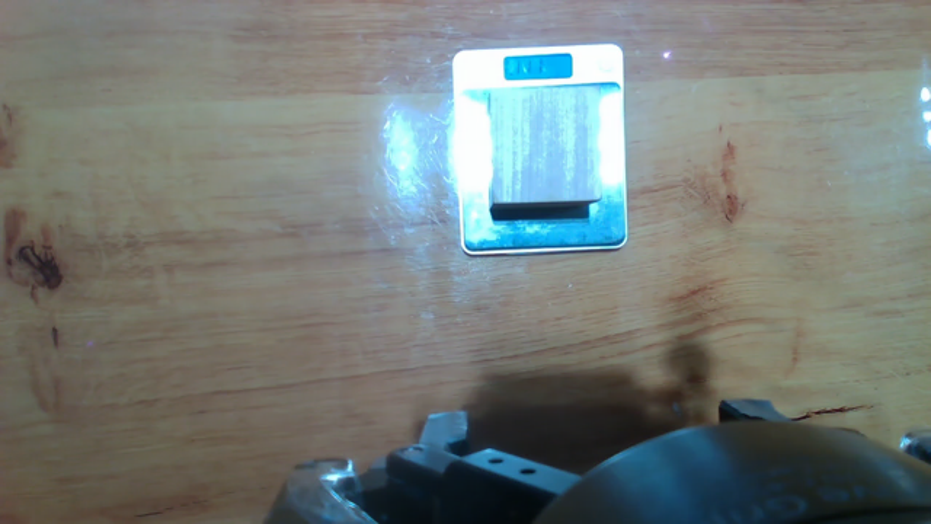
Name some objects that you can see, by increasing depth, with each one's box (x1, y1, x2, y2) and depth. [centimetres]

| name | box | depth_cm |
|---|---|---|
| gray wooden block | [489, 86, 602, 207] | 35.8 |
| silver digital scale | [451, 44, 627, 255] | 35.8 |

